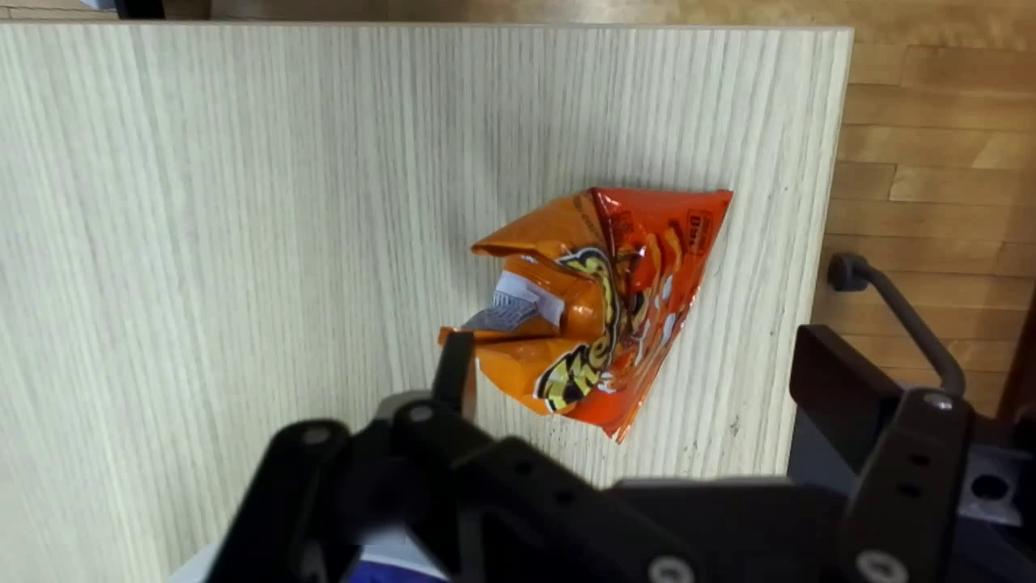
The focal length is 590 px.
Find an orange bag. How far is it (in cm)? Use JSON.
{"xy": [605, 252], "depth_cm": 20.2}
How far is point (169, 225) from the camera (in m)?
0.25
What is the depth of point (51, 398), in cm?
27.4
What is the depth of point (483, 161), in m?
0.24
